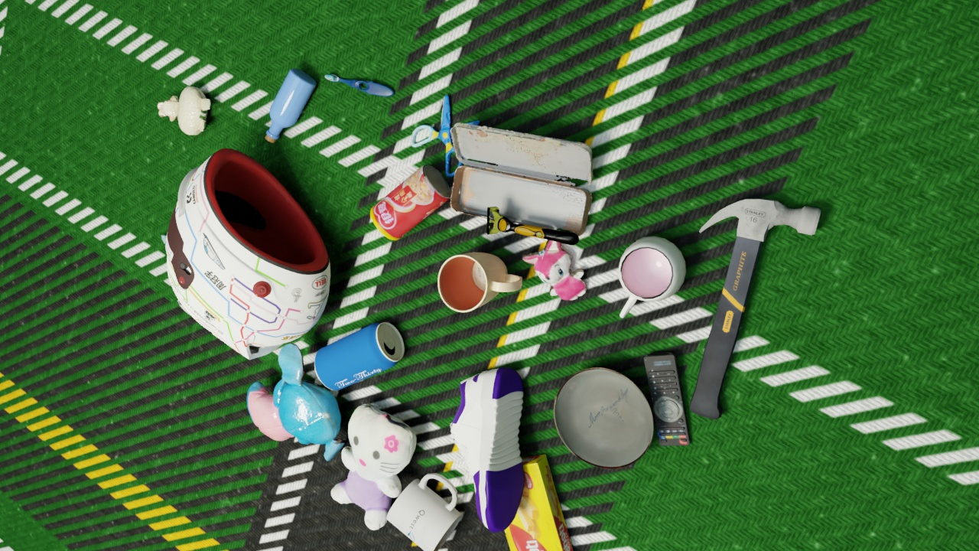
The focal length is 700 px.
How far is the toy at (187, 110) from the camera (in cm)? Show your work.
Opposite edges: (158, 102), (201, 132)
True span across the line of sight ~ 9.6 cm
Span in the image = sqrt((201 - 158)**2 + (132 - 102)**2) = 52 px
Depth = focal length * true span / span in the image = 700 * 9.6 / 52 = 129.2 cm
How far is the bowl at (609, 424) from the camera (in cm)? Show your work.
Opposite edges: (553, 417), (653, 417)
True span across the line of sight ~ 14.7 cm
Span in the image = 653 - 553 = 100 px
Depth = focal length * true span / span in the image = 700 * 14.7 / 100 = 102.9 cm
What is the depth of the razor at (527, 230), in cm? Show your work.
Opposite edges: (486, 223), (578, 236)
True span across the line of sight ~ 13.6 cm
Span in the image = sqrt((578 - 486)**2 + (236 - 223)**2) = 93 px
Depth = focal length * true span / span in the image = 700 * 13.6 / 93 = 102.4 cm
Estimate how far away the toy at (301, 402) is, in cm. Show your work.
Opposite edges: (277, 358), (343, 446)
True span across the line of sight ~ 19.4 cm
Span in the image = sqrt((343 - 277)**2 + (446 - 358)**2) = 110 px
Depth = focal length * true span / span in the image = 700 * 19.4 / 110 = 123.5 cm
